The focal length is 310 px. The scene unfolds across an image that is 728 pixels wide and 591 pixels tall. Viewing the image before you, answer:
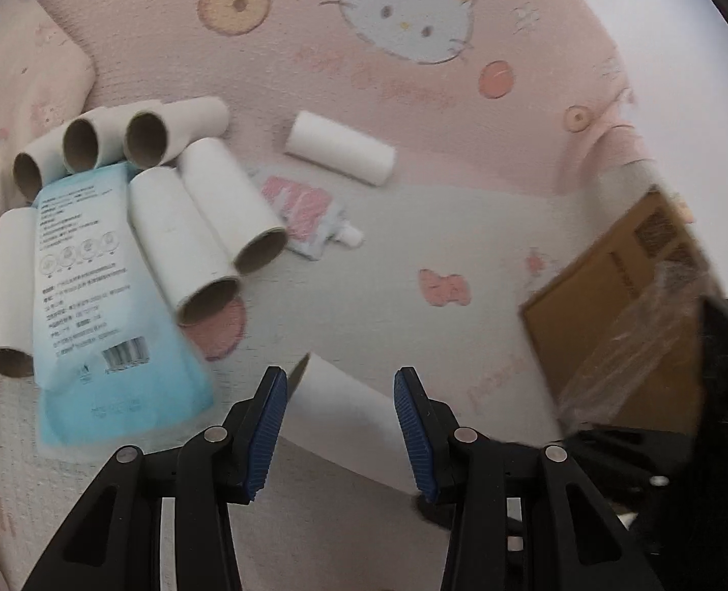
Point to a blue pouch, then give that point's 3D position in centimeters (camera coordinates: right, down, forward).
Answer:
(92, 288), at (-12.5, -0.3, 10.4)

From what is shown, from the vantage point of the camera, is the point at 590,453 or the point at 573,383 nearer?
the point at 590,453

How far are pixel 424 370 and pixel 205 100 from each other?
27.2 centimetres

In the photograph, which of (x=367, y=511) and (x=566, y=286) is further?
(x=566, y=286)

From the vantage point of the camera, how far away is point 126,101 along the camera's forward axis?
184 millimetres

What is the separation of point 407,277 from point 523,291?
0.510 feet

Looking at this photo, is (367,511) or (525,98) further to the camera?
(525,98)

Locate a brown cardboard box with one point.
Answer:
[621, 314]

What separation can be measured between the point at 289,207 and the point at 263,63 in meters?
0.159

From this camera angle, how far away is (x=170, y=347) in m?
0.124

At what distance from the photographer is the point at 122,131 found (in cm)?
14.0

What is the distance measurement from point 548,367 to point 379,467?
0.194 metres

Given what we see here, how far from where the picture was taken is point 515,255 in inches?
13.53

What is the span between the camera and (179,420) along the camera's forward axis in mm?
117

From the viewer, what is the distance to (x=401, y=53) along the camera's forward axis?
0.900 ft

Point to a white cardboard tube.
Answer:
(347, 415)

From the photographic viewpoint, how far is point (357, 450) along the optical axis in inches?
6.29

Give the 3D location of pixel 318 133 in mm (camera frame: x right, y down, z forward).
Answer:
(-38, -141, 244)

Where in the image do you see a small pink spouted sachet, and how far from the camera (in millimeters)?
(306, 207), 220 millimeters

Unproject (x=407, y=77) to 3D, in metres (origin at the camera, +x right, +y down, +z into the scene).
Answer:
(0.055, -0.254, 0.297)

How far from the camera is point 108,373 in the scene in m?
0.104
